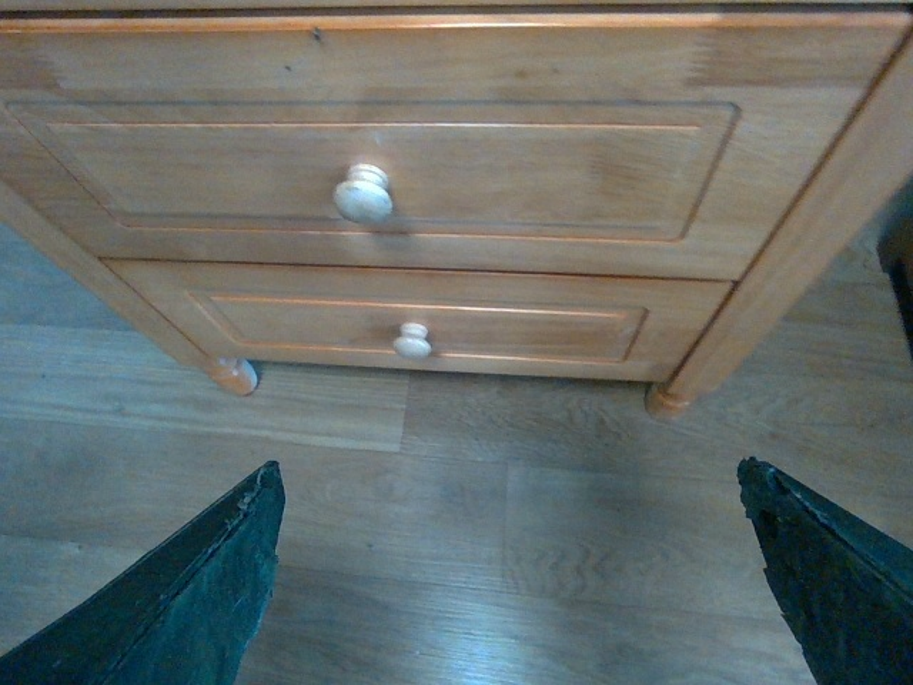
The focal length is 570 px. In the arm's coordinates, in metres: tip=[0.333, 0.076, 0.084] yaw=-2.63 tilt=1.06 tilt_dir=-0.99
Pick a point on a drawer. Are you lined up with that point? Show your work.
Drawer: at (594, 327)
Spot straight below the gripper: (517, 639)
Error right in the image ≈ 0.057 m
Error up in the image ≈ 0.172 m
Image right, in the arm's axes = (cos(yaw), sin(yaw)) = (cos(-2.63), sin(-2.63)) = (-0.872, -0.490)
Image up, in the arm's axes = (-sin(yaw), cos(yaw)) = (0.490, -0.872)
Move = error right × image right + error up × image up = 0.057 × (-0.872, -0.490) + 0.172 × (0.490, -0.872) = (0.035, -0.178) m
Goal = tip + move = (0.333, 0.076) + (0.035, -0.178) = (0.368, -0.102) m
Length of the move = √(0.035² + (-0.178)²) = 0.181 m
Lined up (within 0.02 m)? 0.181 ≥ 0.02, so no
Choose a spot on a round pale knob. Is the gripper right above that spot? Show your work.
Round pale knob: at (363, 200)
Spot straight below the gripper: (517, 639)
Error right in the image ≈ -0.061 m
Error up in the image ≈ 0.153 m
Image right, in the arm's axes = (cos(yaw), sin(yaw)) = (cos(-2.63), sin(-2.63)) = (-0.872, -0.490)
Image up, in the arm's axes = (-sin(yaw), cos(yaw)) = (0.490, -0.872)
Move = error right × image right + error up × image up = -0.061 × (-0.872, -0.490) + 0.153 × (0.490, -0.872) = (0.128, -0.104) m
Goal = tip + move = (0.333, 0.076) + (0.128, -0.104) = (0.461, -0.028) m
Length of the move = √(0.128² + (-0.104)²) = 0.165 m
Lined up (within 0.02 m)? 0.165 ≥ 0.02, so no
